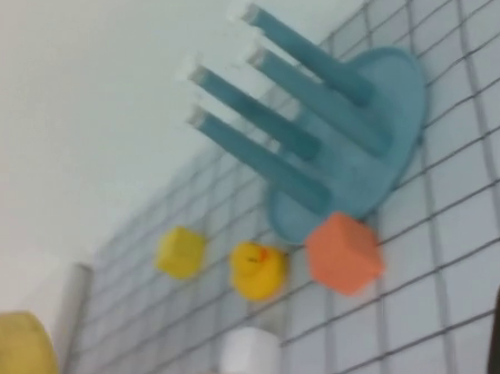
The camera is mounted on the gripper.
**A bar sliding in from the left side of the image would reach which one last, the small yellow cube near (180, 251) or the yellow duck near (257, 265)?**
The yellow duck.

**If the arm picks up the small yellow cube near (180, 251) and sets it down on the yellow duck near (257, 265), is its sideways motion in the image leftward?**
No.

